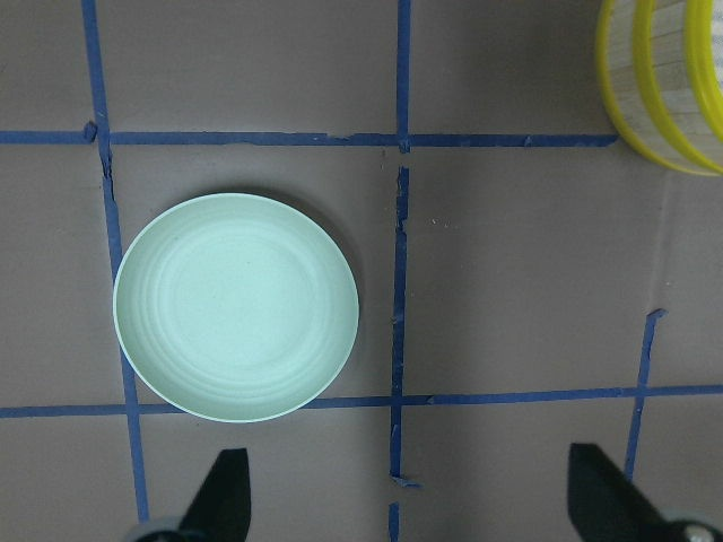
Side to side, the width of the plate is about 201 millimetres.
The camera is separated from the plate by 458 millimetres.
